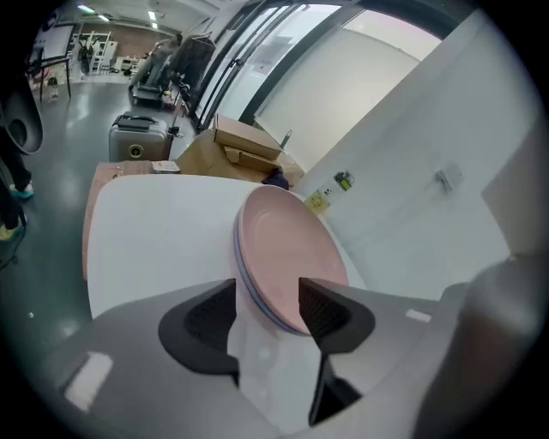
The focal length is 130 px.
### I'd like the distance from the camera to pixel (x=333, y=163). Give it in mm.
446 millimeters

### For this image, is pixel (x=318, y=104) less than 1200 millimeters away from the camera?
yep

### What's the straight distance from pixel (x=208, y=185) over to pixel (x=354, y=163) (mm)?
484 millimeters

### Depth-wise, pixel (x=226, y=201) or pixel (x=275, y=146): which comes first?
pixel (x=226, y=201)

